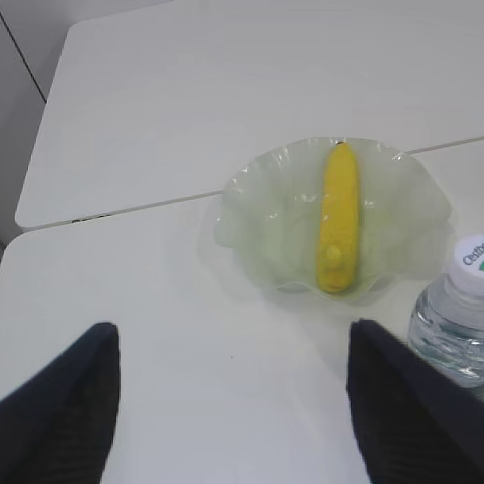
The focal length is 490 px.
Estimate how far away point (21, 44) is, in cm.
104.7
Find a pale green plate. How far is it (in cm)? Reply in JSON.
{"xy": [268, 221], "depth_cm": 53.7}
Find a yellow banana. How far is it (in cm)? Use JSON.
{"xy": [336, 264], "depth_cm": 39.4}
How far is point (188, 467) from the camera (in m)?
0.387
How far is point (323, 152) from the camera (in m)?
0.540
